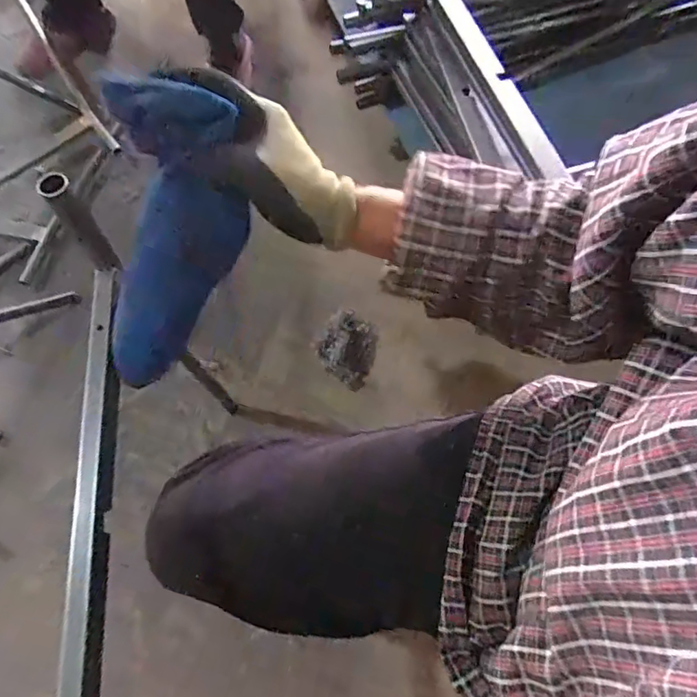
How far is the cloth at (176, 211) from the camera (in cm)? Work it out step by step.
Edges: (129, 76), (143, 387)
Physical span ≈ 23.5 cm
Span in pixels = √((143 - 129)² + (387 - 76)²) = 311 px
Focal length ≈ 550 px
Depth = focal length · physical span / span in pixels = 550 · 23.5 / 311 = 41.6 cm
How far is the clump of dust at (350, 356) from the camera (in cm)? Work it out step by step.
Edges: (369, 321), (331, 375)
Physical span ≈ 10.6 cm
Span in pixels = √((369 - 331)² + (375 - 321)²) = 66 px
Depth = focal length · physical span / span in pixels = 550 · 10.6 / 66 = 88.3 cm
